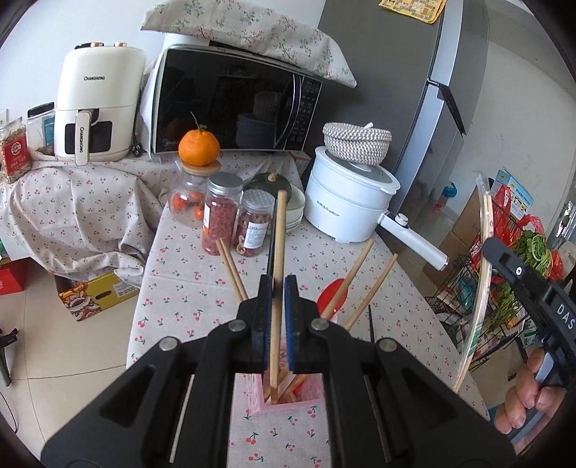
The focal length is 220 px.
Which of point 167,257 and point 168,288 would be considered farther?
point 167,257

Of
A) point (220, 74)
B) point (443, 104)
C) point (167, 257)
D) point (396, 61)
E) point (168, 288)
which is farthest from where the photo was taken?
point (396, 61)

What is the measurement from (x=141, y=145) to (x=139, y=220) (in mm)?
193

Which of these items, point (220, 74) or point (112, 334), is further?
point (112, 334)

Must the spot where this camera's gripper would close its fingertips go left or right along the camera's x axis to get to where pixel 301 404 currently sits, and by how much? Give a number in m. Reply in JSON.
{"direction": "right", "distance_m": 0.020}

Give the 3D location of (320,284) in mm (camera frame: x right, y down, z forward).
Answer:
(82, 113, 416)

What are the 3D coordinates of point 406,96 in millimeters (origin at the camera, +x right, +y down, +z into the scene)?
(397, -405, 515)

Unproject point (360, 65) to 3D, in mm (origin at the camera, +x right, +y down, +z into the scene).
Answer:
(295, -575, 597)

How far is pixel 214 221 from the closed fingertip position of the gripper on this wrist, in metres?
0.26

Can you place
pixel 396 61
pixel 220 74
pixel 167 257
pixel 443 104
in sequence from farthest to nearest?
pixel 396 61, pixel 443 104, pixel 220 74, pixel 167 257

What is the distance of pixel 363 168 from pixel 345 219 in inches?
5.36

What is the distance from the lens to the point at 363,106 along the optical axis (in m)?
0.65

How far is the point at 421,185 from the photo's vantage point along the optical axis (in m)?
0.67

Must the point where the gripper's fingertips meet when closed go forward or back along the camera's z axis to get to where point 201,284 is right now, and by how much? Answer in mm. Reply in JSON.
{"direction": "forward", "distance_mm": 213}

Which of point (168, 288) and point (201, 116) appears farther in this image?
point (201, 116)

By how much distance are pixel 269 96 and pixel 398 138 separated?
41.1 centimetres

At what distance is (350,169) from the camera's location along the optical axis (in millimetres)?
471

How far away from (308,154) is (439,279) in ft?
3.27

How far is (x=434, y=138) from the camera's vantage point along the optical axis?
51.3cm

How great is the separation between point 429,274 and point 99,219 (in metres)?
1.49

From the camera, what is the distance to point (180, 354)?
62 millimetres

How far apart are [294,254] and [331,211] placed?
0.442 ft

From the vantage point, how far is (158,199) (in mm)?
517

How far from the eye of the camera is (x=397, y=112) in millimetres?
559

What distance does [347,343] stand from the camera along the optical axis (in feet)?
0.22

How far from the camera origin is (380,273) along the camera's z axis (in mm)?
484

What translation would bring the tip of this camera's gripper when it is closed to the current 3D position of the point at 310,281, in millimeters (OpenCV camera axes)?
(62, 71, 286)
